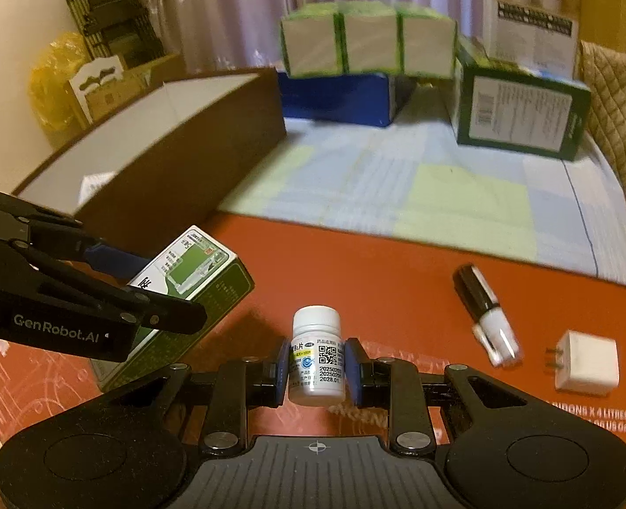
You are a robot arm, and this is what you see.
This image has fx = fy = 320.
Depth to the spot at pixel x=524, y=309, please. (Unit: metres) 0.236 metres.
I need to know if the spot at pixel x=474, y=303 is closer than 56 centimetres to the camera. Yes.
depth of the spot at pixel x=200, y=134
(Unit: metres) 0.324 metres.
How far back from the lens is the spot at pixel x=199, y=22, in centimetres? 138.6 centimetres.
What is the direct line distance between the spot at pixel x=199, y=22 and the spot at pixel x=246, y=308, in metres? 1.812 metres.
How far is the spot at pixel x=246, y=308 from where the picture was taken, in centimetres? 27.6 centimetres.
